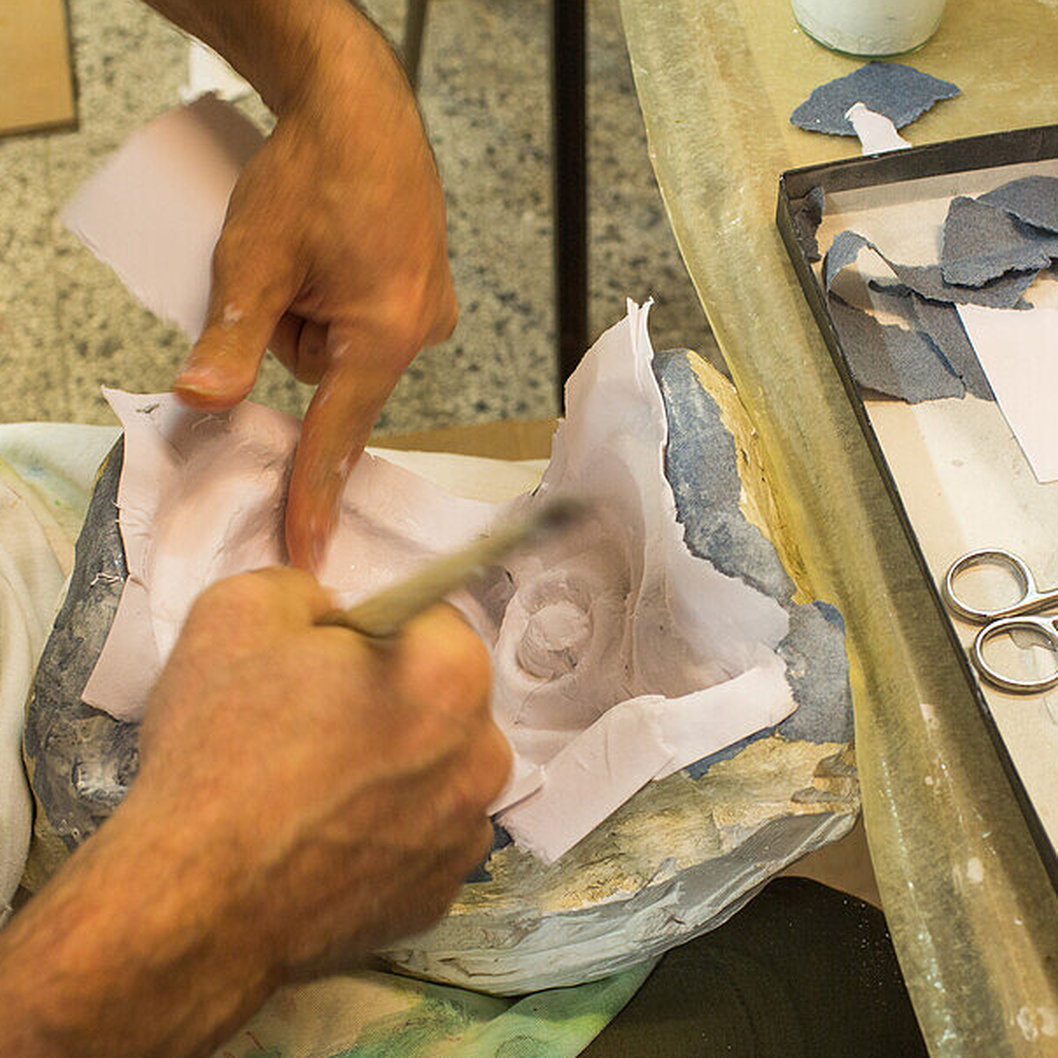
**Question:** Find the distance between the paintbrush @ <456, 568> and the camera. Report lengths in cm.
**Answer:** 45.5 centimetres

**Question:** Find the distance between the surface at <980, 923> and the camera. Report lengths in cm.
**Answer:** 56.4 centimetres

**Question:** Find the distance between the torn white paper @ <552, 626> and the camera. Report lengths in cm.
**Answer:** 63.1 centimetres

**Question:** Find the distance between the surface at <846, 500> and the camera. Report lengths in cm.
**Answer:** 66.2 centimetres

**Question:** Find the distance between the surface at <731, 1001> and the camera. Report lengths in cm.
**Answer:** 62.5 centimetres

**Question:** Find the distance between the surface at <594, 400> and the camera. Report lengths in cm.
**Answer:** 62.4 centimetres

